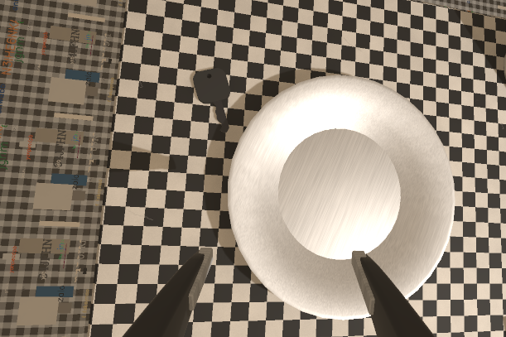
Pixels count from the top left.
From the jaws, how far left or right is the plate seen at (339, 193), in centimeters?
5 centimeters right
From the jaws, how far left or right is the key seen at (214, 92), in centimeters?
6 centimeters left
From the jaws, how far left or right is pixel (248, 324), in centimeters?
3 centimeters left
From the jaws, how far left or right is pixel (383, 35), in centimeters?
10 centimeters right
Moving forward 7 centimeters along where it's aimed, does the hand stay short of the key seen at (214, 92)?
yes
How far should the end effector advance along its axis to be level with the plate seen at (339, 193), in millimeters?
121 millimeters
